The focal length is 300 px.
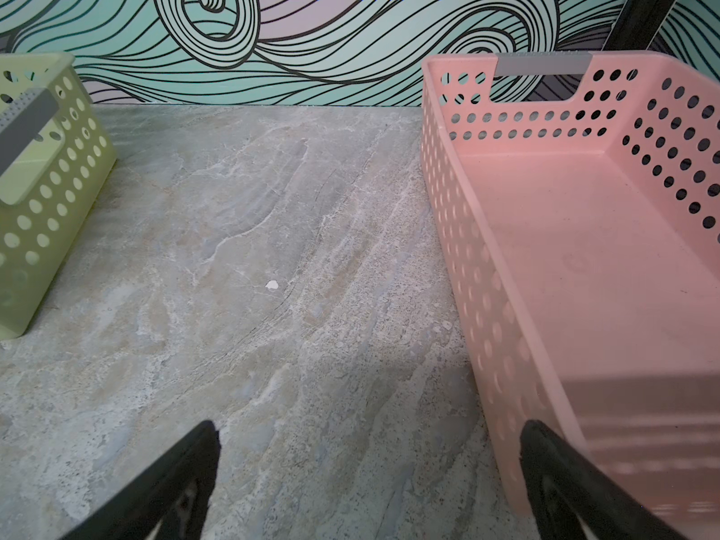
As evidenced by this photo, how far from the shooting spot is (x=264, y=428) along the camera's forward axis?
16.3 centimetres

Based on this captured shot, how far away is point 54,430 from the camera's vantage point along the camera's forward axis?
16.1 cm

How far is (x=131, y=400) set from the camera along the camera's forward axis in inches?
6.70

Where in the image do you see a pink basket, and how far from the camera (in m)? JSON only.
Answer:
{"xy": [604, 280], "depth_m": 0.212}

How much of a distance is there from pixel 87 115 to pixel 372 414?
322 millimetres

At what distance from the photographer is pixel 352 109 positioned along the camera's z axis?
38.2cm

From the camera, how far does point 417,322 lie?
20.1 centimetres

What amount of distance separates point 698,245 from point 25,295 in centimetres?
45.9

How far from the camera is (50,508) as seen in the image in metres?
0.142

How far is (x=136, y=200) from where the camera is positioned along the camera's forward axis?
0.871 ft

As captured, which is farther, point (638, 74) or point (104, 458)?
point (638, 74)

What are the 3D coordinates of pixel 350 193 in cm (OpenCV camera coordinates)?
(-0.8, -6.6, 27.9)

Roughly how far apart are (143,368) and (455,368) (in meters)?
0.185

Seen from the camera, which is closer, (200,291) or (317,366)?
(317,366)

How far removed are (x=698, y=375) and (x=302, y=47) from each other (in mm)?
460

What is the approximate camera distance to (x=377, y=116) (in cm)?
37.3

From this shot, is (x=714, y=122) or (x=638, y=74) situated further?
(x=638, y=74)

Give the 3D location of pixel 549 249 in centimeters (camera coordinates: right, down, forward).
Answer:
(14.6, -1.5, 23.1)
